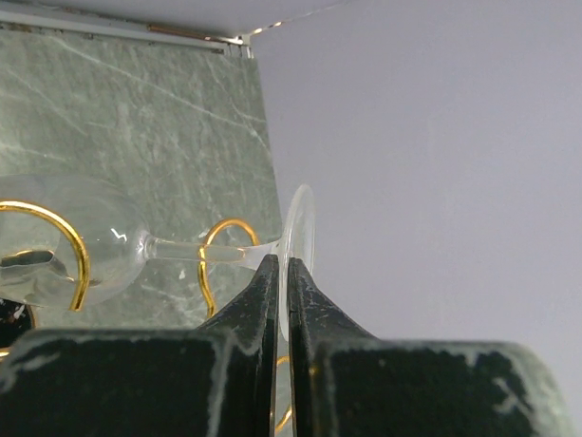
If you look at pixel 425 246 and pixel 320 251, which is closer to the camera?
pixel 425 246

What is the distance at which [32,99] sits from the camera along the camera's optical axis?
384 mm

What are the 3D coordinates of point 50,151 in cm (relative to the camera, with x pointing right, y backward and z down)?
(-26.1, -39.9, -7.3)

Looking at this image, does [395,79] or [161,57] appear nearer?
[161,57]

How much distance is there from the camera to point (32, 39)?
0.38 meters

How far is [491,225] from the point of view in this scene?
55.4 cm

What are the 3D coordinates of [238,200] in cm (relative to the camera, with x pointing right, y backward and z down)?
(-9.2, -65.6, -3.1)

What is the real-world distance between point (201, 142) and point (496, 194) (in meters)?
0.45

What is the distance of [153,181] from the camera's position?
508 mm

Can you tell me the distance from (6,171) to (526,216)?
639 millimetres

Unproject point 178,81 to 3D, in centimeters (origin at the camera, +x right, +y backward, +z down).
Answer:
(-16.4, -54.3, -20.1)

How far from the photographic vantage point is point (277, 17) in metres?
0.61

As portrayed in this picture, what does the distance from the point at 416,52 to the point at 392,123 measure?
0.11 metres

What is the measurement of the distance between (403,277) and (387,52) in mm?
373

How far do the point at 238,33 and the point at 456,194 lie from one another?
46.6 centimetres

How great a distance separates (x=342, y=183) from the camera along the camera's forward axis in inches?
26.57

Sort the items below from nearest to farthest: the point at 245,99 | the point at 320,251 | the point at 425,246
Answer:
the point at 425,246, the point at 245,99, the point at 320,251

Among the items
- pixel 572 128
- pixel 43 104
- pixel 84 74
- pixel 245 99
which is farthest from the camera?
pixel 245 99

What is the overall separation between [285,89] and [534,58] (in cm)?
38.5

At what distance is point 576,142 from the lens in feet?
1.55

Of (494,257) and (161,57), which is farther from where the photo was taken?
(494,257)

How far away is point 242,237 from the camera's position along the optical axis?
2.191ft

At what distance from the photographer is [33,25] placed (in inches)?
15.33
